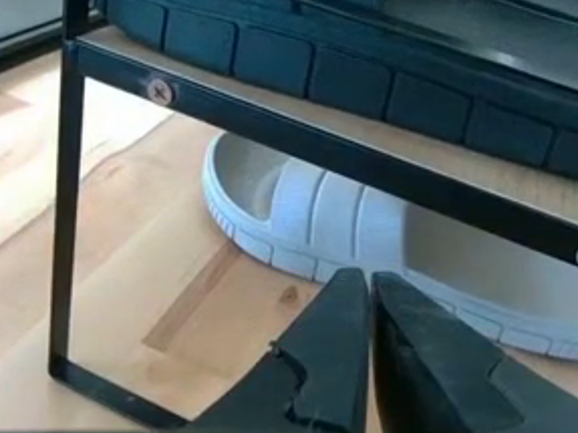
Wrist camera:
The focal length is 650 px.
When pixel [488, 321] and pixel [321, 349] are compared by camera distance, the farther is pixel [488, 321].
The direct distance between pixel [452, 107] and pixel [35, 258] works out to 9.6 inches.
The distance separating pixel [488, 321] and pixel [127, 17] is roughly 8.0 inches.
